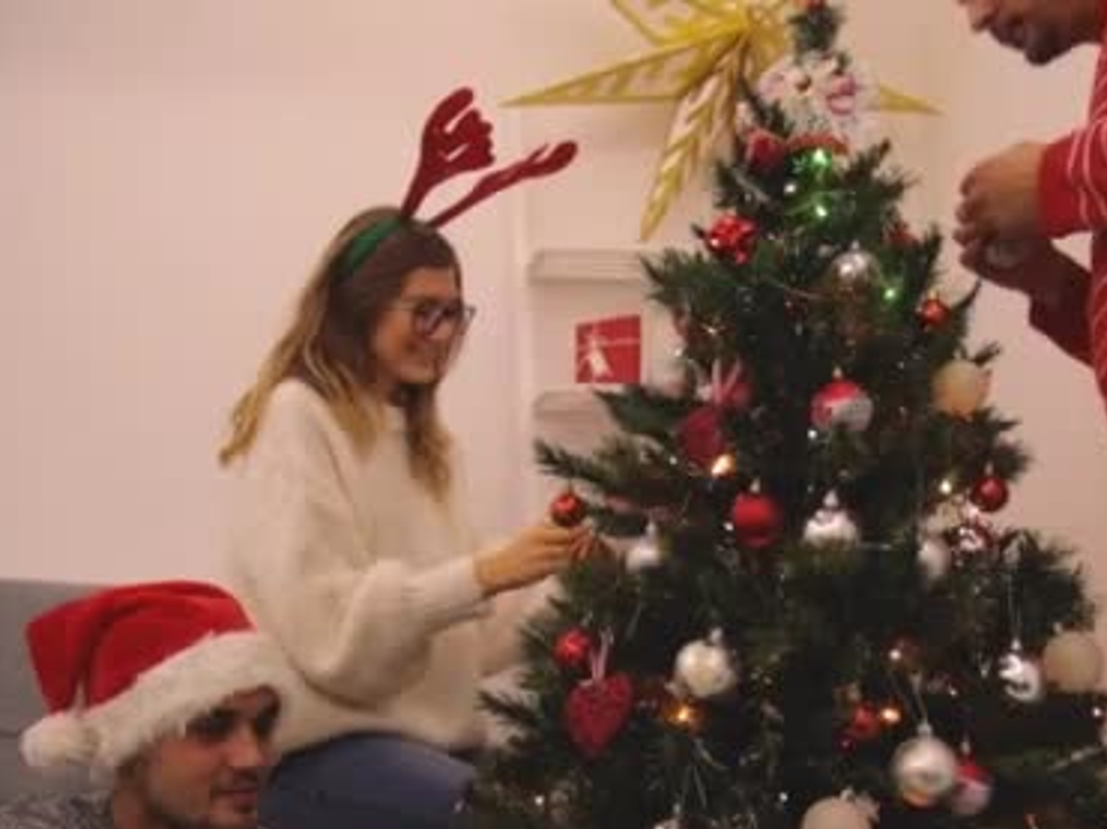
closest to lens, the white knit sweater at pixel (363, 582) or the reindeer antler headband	white knit sweater
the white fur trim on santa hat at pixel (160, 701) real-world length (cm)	28
